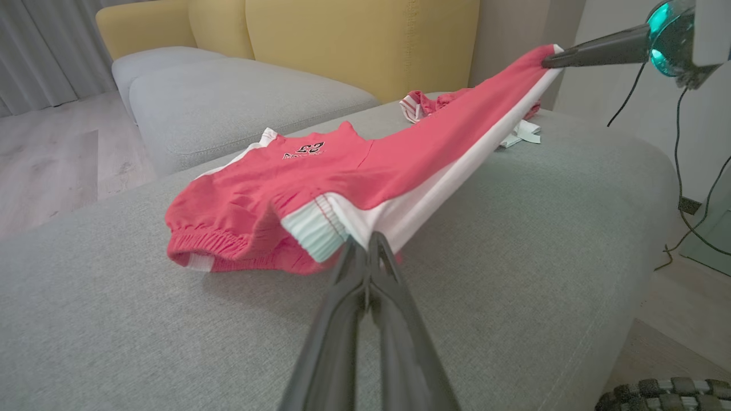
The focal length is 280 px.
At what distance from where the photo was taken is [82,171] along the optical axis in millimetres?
1244

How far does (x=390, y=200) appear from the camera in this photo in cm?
12.0

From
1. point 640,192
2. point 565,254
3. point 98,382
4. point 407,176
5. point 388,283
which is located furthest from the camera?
point 640,192

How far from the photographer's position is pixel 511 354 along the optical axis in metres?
0.180

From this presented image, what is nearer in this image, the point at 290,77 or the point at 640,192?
the point at 640,192

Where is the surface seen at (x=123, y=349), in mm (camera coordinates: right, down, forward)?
(-158, 86, 175)

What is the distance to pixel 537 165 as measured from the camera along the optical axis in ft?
1.140

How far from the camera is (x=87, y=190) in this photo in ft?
3.615

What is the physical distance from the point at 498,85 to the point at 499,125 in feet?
0.280

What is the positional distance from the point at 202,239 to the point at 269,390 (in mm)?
114

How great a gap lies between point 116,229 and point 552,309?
1.312 ft

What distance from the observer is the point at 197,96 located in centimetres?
73.8

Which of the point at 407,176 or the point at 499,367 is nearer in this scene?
the point at 407,176

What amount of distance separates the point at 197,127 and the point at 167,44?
7.279 feet

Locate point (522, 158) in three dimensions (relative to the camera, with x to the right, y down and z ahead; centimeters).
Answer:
(20.4, -7.7, 35.9)

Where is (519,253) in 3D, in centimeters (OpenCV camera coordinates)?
(13.4, 3.1, 24.0)

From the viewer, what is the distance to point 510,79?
255 millimetres

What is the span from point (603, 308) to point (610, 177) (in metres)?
0.207

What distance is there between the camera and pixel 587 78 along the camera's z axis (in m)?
0.884

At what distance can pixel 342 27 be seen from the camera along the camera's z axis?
83.0 cm

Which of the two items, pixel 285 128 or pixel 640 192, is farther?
pixel 285 128

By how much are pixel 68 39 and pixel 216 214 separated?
356.2cm

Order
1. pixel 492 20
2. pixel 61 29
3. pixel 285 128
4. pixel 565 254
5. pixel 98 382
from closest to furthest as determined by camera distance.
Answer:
pixel 98 382 → pixel 565 254 → pixel 285 128 → pixel 492 20 → pixel 61 29
